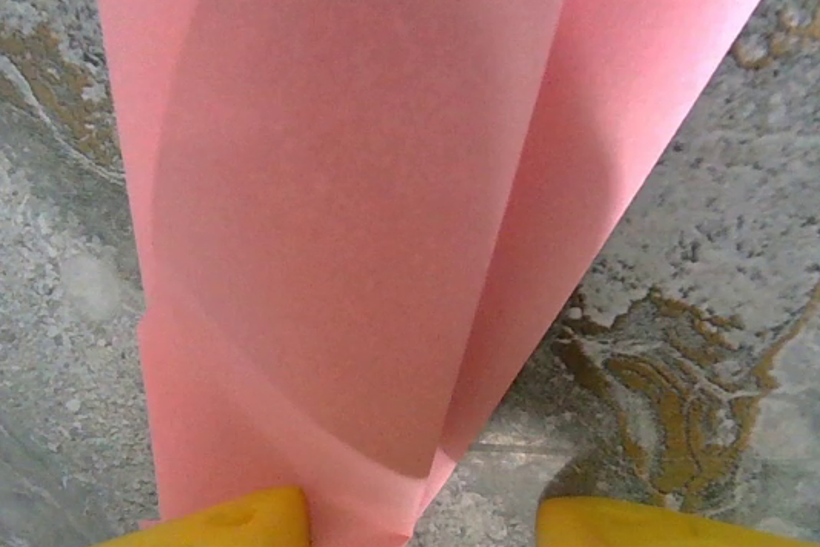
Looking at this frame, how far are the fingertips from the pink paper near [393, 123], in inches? Around 2.3in to the pink paper near [393, 123].
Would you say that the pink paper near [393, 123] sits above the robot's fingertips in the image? Yes.
